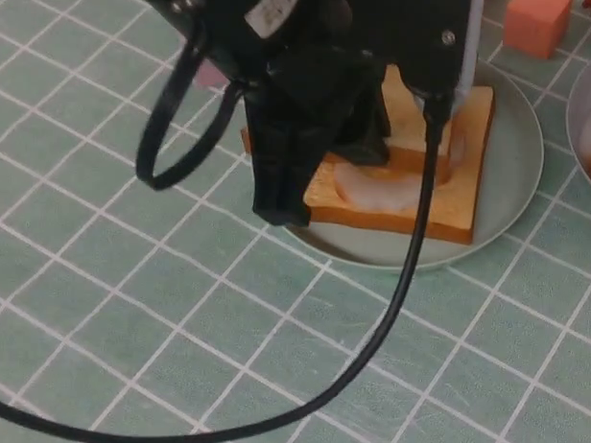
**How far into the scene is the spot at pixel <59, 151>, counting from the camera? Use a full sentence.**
The camera is separated from the spot at pixel <59, 151> by 60.9 cm.

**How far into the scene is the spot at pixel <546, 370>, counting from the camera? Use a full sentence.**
The camera is separated from the spot at pixel <546, 370> by 47.6 cm.

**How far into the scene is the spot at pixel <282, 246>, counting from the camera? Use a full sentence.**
The camera is separated from the spot at pixel <282, 246> by 54.4 cm.

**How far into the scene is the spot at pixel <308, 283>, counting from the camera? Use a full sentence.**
The camera is separated from the spot at pixel <308, 283> by 52.8 cm.

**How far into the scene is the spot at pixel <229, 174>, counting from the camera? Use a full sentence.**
The camera is separated from the spot at pixel <229, 174> by 58.1 cm.

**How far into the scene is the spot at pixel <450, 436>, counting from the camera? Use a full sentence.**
The camera is separated from the spot at pixel <450, 436> by 46.1 cm.

